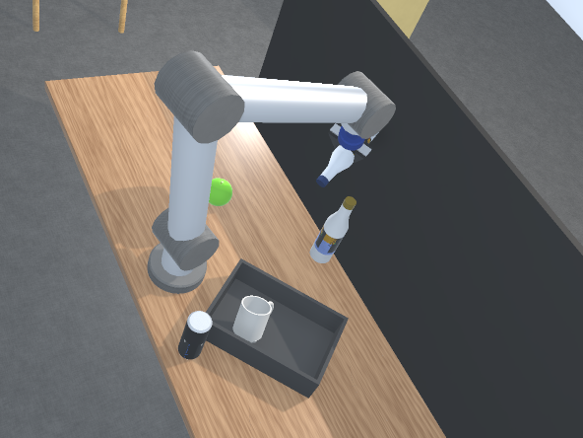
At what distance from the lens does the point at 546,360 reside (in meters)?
1.407

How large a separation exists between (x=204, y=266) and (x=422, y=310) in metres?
0.629

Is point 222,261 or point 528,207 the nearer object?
point 528,207

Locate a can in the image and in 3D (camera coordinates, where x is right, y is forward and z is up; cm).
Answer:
(194, 334), at (-20.4, 131.8, -24.4)

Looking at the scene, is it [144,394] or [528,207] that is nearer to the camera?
[528,207]

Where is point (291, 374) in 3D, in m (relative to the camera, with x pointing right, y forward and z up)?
(0.001, 1.396, -0.347)

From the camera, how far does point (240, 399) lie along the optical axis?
4.548ft

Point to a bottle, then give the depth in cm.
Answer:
[332, 232], 159.3 cm

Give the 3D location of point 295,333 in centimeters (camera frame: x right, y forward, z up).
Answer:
(1.1, 152.8, -28.1)

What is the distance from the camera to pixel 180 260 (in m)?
1.385

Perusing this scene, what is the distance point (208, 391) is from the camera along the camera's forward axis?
1375 mm

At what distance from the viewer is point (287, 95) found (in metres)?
1.196

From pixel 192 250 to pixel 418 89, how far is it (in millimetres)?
696

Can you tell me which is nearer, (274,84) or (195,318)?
(274,84)

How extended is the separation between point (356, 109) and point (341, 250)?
28.21 inches

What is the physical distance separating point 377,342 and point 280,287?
29.3 cm

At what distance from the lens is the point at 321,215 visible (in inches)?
81.64

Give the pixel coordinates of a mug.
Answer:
(251, 322)

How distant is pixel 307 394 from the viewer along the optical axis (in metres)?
1.424

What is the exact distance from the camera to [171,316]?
1462mm
